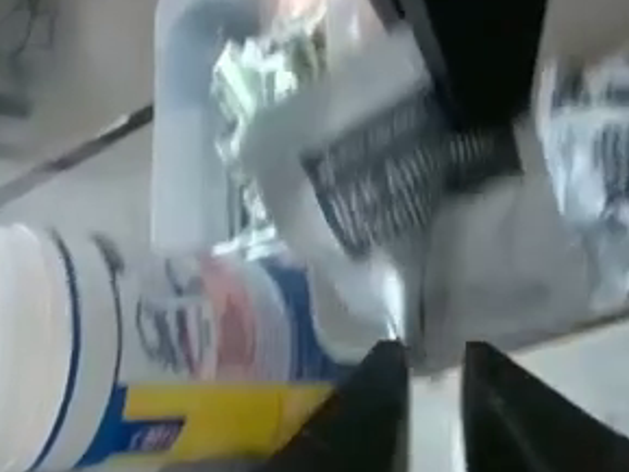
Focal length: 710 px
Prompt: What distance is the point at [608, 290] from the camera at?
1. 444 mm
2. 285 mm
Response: 2.

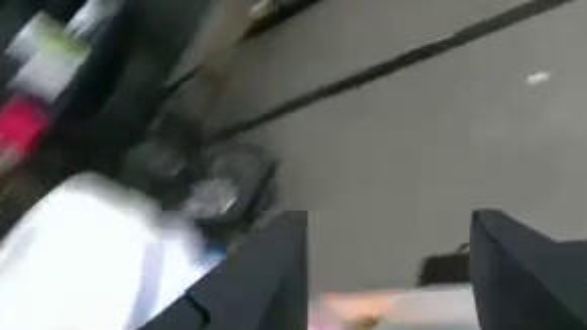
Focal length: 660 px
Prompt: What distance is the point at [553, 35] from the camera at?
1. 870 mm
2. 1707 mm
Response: 2.

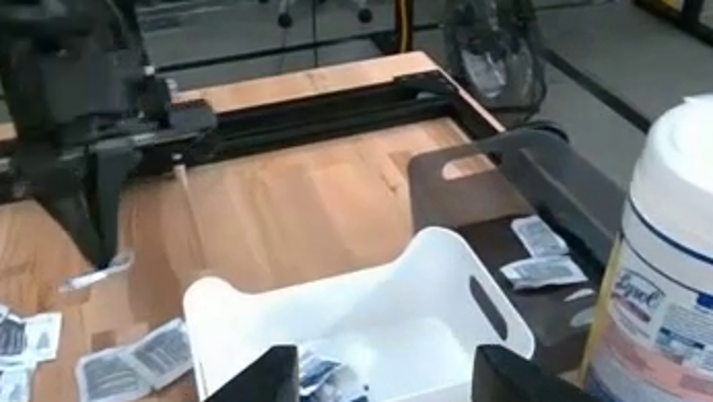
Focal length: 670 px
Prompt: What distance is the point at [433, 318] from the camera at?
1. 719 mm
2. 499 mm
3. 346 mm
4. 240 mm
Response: 2.

